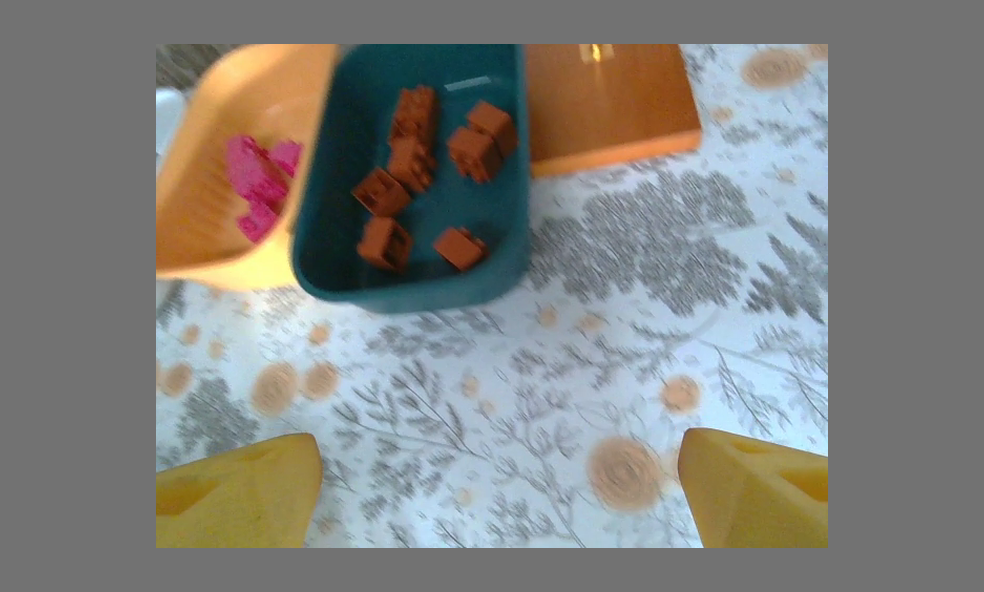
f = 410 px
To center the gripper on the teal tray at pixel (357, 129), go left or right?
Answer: Left
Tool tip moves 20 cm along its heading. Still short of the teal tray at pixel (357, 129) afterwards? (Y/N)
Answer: Y
